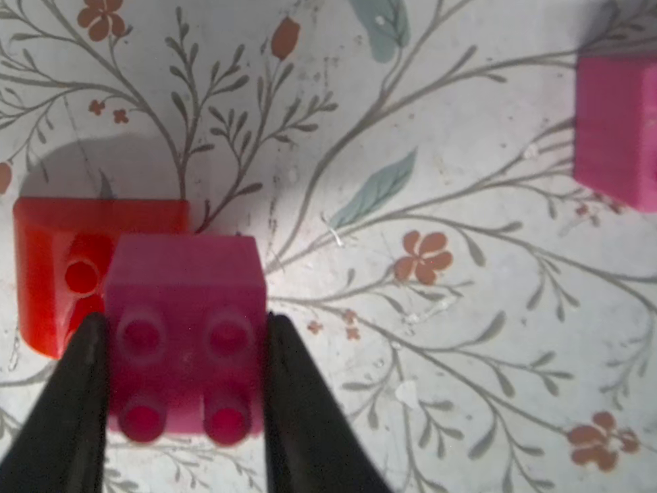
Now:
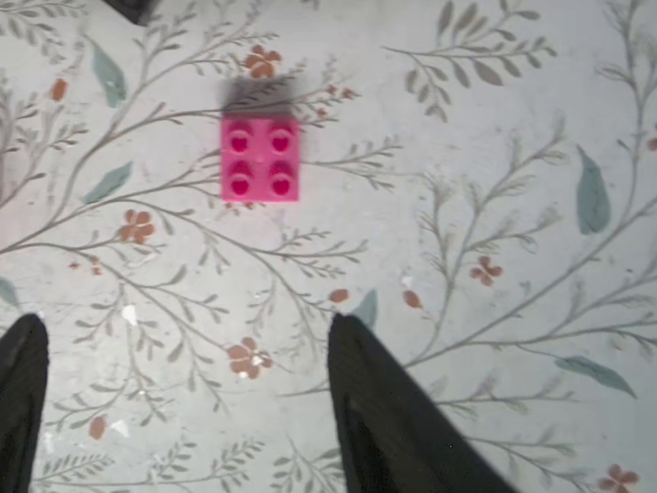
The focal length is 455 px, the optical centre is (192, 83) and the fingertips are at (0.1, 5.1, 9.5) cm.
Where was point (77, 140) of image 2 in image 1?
[318, 123]
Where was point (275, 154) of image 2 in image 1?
out of view
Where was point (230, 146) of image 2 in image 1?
out of view
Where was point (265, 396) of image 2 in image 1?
[626, 492]
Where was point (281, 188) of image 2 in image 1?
out of view
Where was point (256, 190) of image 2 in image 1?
out of view
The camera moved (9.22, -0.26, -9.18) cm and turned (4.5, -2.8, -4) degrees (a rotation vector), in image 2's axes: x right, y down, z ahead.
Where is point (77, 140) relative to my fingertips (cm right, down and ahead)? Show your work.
Match in image 1: (318, 123)
Lens distortion: small
Corrected for the turn = (318, 123) rotated by (-4.5, 2.8, 4) degrees = (339, 170)
Shift in x = 339 - 77 = 262 px
Pixels from centre = 339 - 192 = 147 px
Depth = (focal length * move right - pixels from centre * move ahead) / shift = (455 * 9.22 - 147 * (-9.18)) / 262 = (4195.1 - (-1349.46)) / 262 = 5544.56 / 262 = 21.2 cm
Right of the camera ~ -5.4 cm
Down from the camera ~ 2.5 cm
From the fingertips = (right, down, depth) - fingertips = (-5.4, 2.5, 21.2) - (0.1, 5.1, 9.5) = (-5.5, -2.6, 11.7) cm
Is that point where the fingertips would close? no
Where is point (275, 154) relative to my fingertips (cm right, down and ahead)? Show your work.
Match in image 1: out of view, so can't triangulate
Estimated depth ~ 18.4 cm
Right of the camera ~ 3.3 cm
Down from the camera ~ 2.7 cm
From the fingertips = (right, down, depth) - fingertips = (3.3, 2.7, 18.4) - (0.1, 5.1, 9.5) = (3.2, -2.4, 8.9) cm
Is that point where the fingertips would close? no
